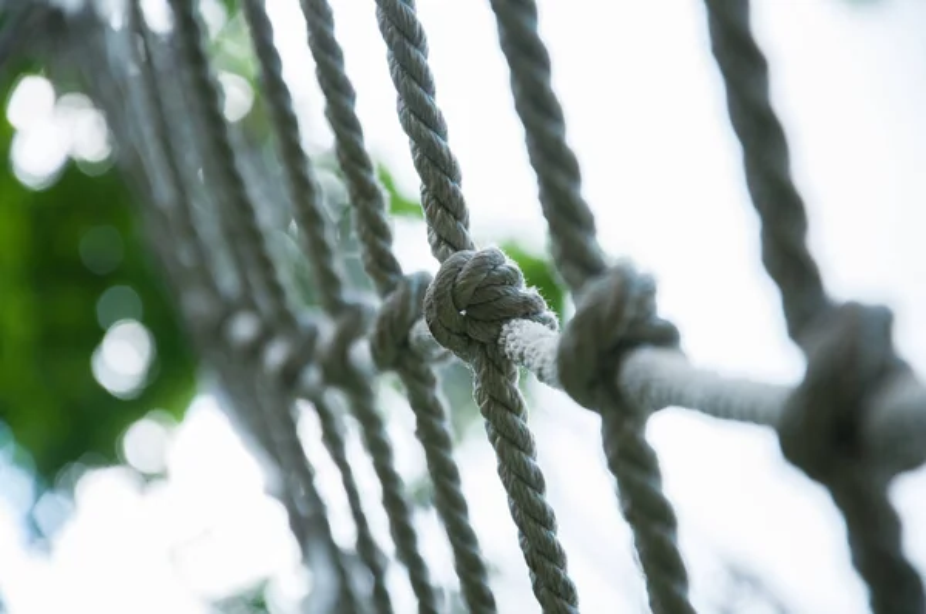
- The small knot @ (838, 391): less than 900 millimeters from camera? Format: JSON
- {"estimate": true}
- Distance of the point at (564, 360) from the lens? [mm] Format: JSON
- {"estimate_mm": 582}
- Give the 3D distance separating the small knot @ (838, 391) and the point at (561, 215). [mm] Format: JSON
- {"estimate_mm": 171}
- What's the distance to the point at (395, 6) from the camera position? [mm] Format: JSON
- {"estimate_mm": 673}
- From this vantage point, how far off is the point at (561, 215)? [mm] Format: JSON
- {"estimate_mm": 616}
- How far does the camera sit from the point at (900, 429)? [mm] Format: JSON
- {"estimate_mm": 460}
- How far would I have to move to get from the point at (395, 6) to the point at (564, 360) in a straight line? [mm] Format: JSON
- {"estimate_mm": 188}
